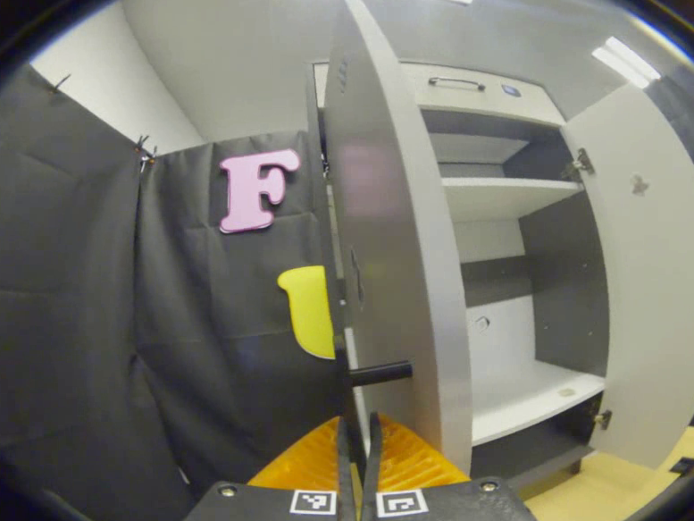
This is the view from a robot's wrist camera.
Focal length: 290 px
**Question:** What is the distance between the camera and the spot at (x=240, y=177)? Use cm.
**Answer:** About 67.8 cm

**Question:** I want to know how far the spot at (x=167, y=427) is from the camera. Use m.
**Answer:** About 0.548 m

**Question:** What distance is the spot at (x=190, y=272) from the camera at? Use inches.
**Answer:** About 24.8 in

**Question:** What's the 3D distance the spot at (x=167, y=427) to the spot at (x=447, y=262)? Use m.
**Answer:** About 0.880 m

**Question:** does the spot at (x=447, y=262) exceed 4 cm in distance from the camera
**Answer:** Yes

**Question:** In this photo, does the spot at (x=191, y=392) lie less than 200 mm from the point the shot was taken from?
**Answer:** No

